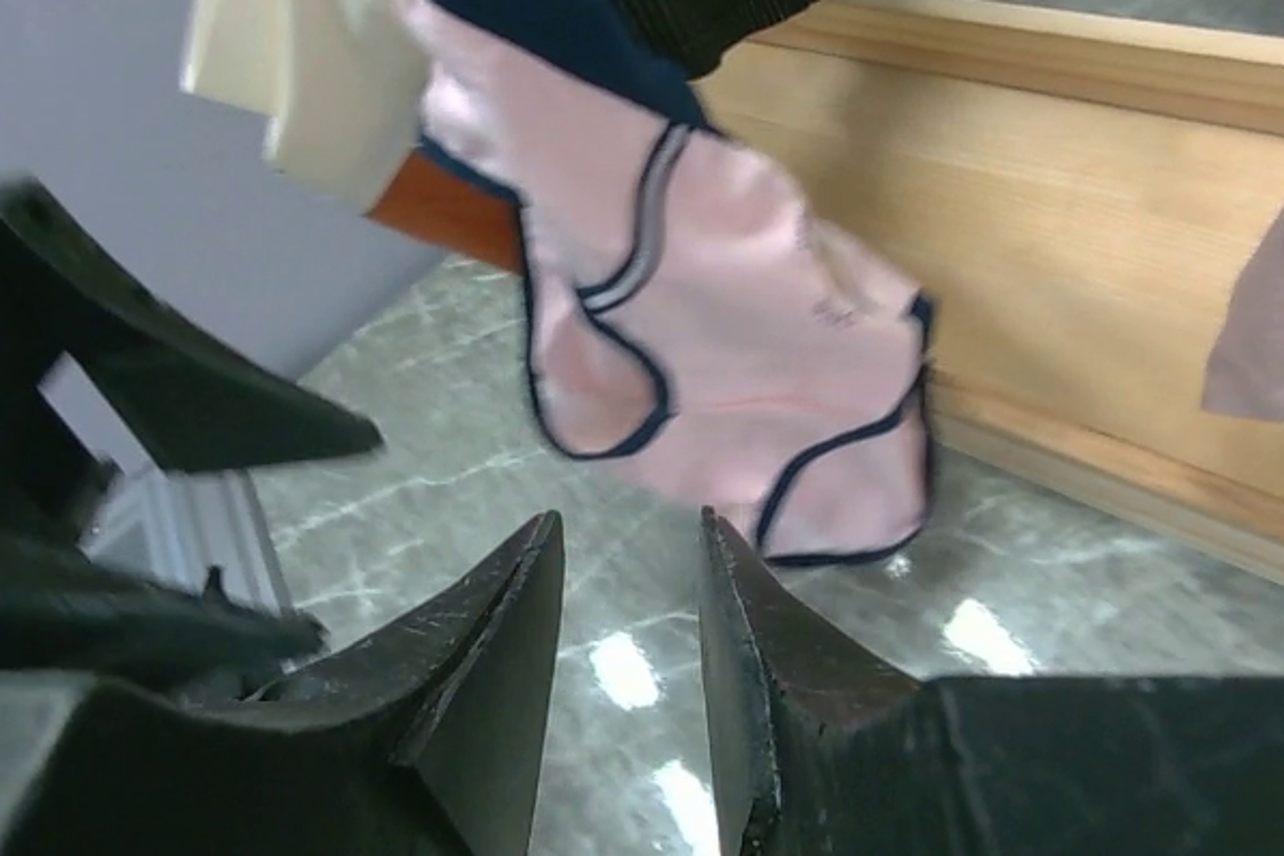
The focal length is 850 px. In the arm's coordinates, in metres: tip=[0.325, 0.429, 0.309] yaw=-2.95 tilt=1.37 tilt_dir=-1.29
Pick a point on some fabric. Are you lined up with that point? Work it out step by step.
Fabric: at (723, 349)
Where the gripper would land if lowered vertically: (898, 739)
Offset right in the picture ≈ -0.014 m
Offset up in the picture ≈ 0.101 m
Picture right, in the arm's axes = (cos(yaw), sin(yaw)) = (cos(-2.95), sin(-2.95)) = (-0.982, -0.190)
Picture up, in the arm's axes = (-sin(yaw), cos(yaw)) = (0.190, -0.982)
Move = offset right × picture right + offset up × picture up = -0.014 × (-0.982, -0.190) + 0.101 × (0.190, -0.982) = (0.033, -0.097) m
New position = tip + move = (0.325, 0.429) + (0.033, -0.097) = (0.358, 0.332) m
Length of the move = √(0.033² + (-0.097)²) = 0.102 m
Lined up (within 0.02 m)? 0.102 ≥ 0.02, so no
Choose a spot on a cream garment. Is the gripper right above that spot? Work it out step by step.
Cream garment: at (300, 41)
Where the gripper would land if lowered vertically: (898, 739)
Offset right in the picture ≈ -0.095 m
Offset up in the picture ≈ 0.152 m
Picture right, in the arm's axes = (cos(yaw), sin(yaw)) = (cos(-2.95), sin(-2.95)) = (-0.982, -0.190)
Picture up, in the arm's axes = (-sin(yaw), cos(yaw)) = (0.190, -0.982)
Move = offset right × picture right + offset up × picture up = -0.095 × (-0.982, -0.190) + 0.152 × (0.190, -0.982) = (0.122, -0.131) m
New position = tip + move = (0.325, 0.429) + (0.122, -0.131) = (0.447, 0.298) m
Length of the move = √(0.122² + (-0.131)²) = 0.179 m
Lined up (within 0.02 m)? 0.179 ≥ 0.02, so no
